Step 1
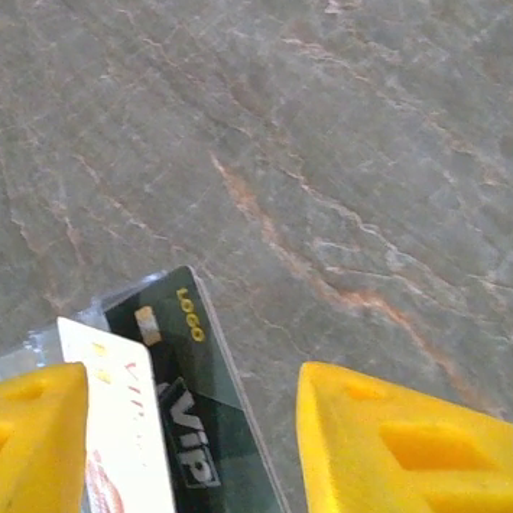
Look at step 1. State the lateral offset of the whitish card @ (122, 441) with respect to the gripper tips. Left by 2.1 cm
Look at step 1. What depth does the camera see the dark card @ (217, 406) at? Approximately 15.3 cm
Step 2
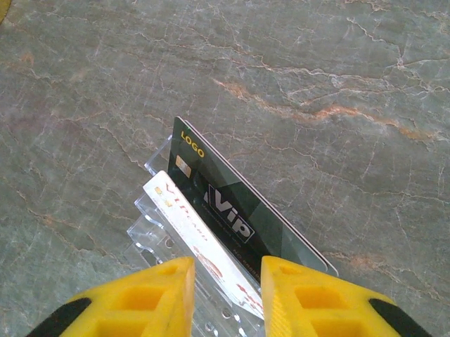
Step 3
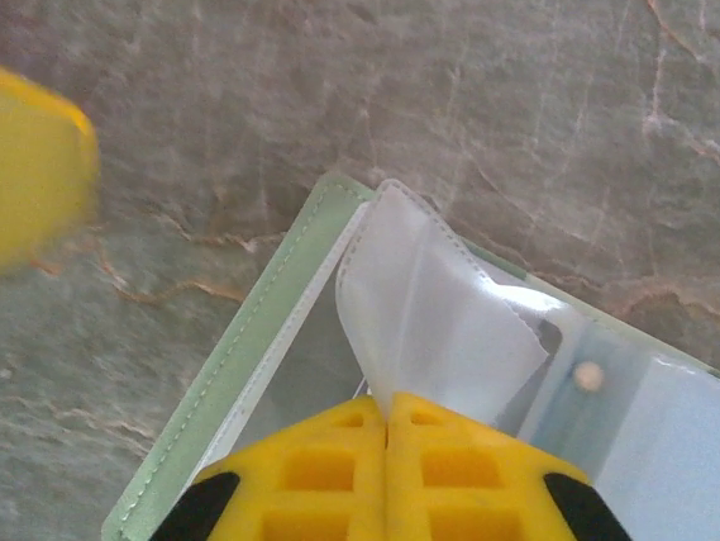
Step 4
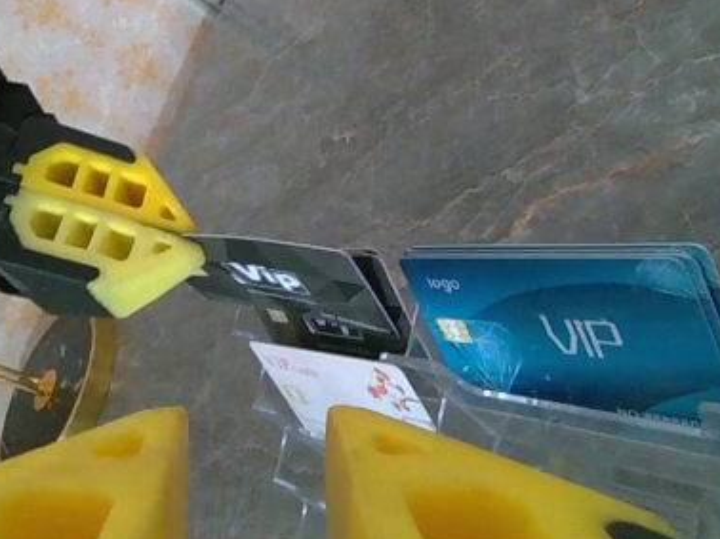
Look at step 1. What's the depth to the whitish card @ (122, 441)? Approximately 16.2 cm
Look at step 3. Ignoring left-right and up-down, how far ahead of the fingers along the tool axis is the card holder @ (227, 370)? Approximately 3.1 cm
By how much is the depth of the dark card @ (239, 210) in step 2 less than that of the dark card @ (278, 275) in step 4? 12.9 cm
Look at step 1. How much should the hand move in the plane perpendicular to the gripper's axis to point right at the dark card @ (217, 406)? Right by 0.6 cm, down by 5.0 cm
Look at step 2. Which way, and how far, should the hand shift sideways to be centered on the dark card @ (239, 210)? Right by 0.5 cm
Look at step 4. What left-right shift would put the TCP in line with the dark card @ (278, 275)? Right by 0.7 cm
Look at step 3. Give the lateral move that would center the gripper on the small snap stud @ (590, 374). Right by 4.5 cm
